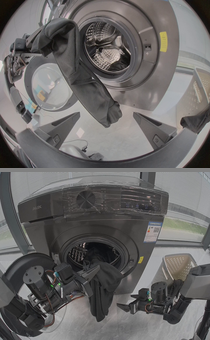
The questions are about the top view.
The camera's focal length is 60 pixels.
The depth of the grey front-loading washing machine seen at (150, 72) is 0.165 m.
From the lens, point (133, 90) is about 0.283 m away.
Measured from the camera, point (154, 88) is 0.200 m away.
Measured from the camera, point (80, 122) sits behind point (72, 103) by 0.138 m.
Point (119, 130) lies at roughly 0.355 m from the camera.
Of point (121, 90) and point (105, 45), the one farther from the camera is point (105, 45).
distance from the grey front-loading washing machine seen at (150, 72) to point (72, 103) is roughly 0.510 m
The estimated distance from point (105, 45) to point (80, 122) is 0.840 m.
